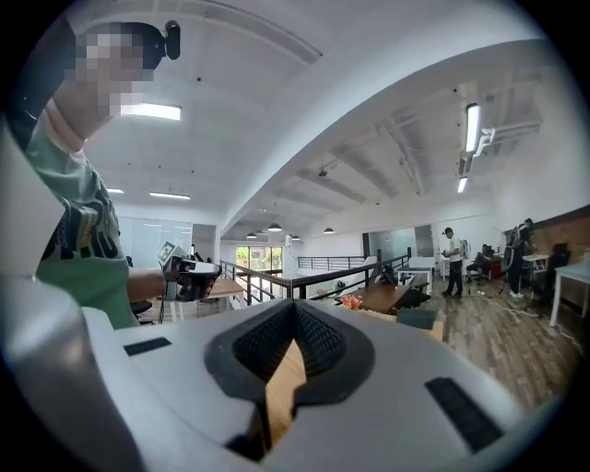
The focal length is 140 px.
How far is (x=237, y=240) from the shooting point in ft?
24.71

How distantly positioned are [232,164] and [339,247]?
666.1 cm

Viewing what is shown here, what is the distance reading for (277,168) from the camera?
1.48 m

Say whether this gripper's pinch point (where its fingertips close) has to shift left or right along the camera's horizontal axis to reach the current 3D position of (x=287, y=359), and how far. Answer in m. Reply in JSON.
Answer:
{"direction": "left", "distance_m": 0.034}

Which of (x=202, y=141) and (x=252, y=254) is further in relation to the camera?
(x=252, y=254)

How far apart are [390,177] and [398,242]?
4.20 metres

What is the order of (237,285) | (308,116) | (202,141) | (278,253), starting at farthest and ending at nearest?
(278,253)
(202,141)
(237,285)
(308,116)

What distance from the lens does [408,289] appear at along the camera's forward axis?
1429 mm

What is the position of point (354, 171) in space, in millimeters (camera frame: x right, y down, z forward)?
(1845, -1938, 3986)

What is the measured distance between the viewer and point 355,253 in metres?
7.12

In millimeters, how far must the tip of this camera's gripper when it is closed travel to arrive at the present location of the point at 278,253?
8683

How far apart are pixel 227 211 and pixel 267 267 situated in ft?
15.25

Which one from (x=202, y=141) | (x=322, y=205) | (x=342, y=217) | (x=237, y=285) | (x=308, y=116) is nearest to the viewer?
(x=308, y=116)

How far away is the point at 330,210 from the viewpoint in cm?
736.7

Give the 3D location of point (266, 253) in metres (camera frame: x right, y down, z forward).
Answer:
(-1.741, 1.184, 8.212)

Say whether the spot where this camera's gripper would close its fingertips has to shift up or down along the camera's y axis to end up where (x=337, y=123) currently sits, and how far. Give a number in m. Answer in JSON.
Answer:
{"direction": "up", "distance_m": 0.837}

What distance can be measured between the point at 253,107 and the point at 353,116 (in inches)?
82.58

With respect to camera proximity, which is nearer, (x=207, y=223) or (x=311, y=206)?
(x=207, y=223)

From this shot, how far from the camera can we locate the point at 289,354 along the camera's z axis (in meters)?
0.56

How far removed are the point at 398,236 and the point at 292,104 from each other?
7719 mm

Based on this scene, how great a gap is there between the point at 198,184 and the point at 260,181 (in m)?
4.10

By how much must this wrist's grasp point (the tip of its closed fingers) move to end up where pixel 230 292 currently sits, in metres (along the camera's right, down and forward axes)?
(-0.879, 0.747, 1.583)

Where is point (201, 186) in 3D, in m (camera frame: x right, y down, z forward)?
(-3.507, -1.738, 4.452)

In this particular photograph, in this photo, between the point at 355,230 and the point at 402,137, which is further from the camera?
the point at 355,230

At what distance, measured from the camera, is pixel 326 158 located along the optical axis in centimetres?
338.1

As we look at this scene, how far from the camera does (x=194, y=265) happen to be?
0.957ft

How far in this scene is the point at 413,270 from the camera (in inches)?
103.67
